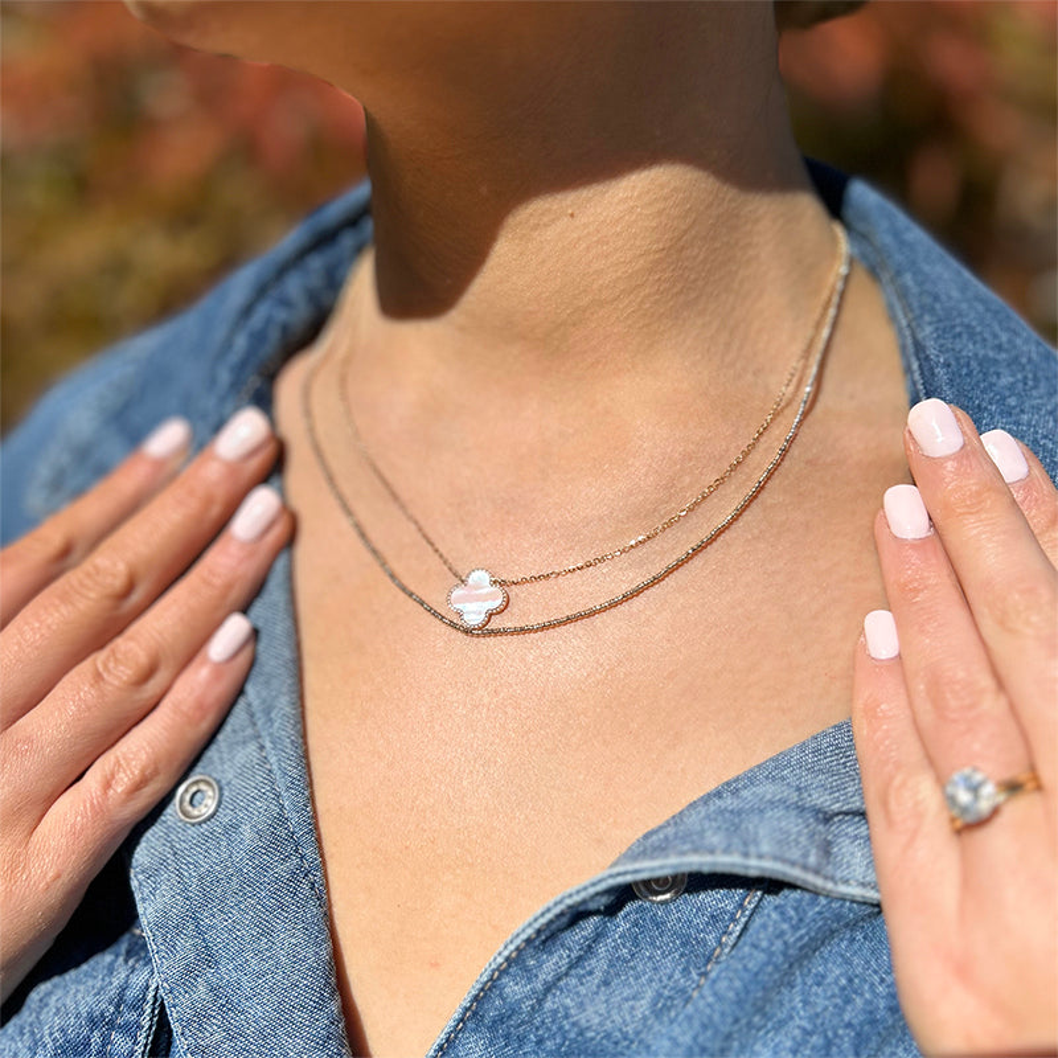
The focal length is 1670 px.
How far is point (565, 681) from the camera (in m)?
0.384
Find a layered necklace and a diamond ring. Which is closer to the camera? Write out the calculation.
Layered necklace: pixel (492, 587), depth ~ 40.1 cm
Diamond ring: pixel (981, 794), depth ~ 31.6 cm
Compare the depths: 31.6 < 40.1
Answer: diamond ring
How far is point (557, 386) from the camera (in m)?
0.408
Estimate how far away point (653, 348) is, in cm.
40.1
